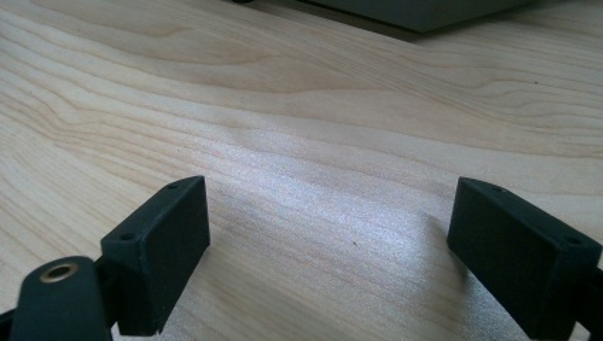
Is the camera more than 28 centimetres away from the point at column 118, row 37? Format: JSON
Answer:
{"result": false}
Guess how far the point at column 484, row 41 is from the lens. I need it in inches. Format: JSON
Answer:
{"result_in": 4.5}
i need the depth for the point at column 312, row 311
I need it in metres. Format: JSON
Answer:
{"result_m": 0.067}
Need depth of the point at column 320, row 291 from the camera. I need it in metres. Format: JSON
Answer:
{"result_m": 0.070}
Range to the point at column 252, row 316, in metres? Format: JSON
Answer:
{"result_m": 0.068}
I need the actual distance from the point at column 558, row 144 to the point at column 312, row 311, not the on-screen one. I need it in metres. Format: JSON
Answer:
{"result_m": 0.082}
